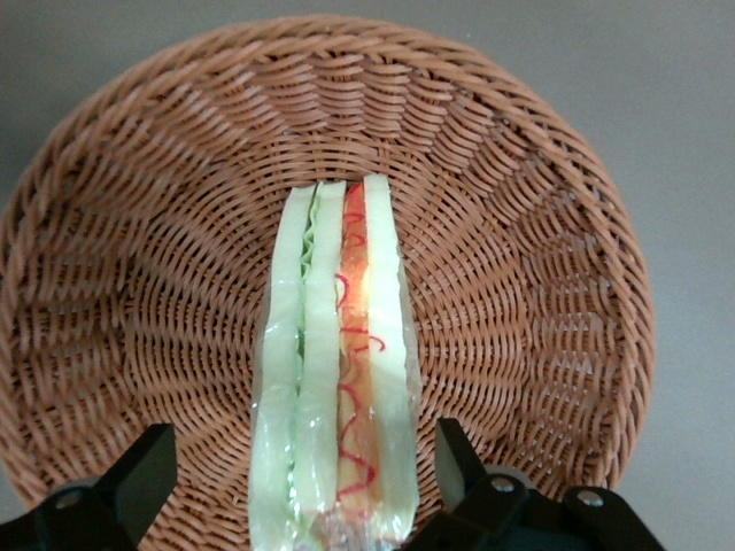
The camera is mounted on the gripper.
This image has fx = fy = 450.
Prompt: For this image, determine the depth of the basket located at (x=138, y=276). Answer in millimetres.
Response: About 225 mm

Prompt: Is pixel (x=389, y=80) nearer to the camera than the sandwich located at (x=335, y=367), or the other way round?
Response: The sandwich located at (x=335, y=367)

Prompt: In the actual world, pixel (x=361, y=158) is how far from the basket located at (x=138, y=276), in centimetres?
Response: About 12.7 cm

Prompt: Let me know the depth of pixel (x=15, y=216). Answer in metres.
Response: About 0.179 m

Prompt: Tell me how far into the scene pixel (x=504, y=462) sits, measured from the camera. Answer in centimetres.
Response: About 24.4 cm

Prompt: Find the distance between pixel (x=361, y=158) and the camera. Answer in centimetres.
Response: About 21.8 cm

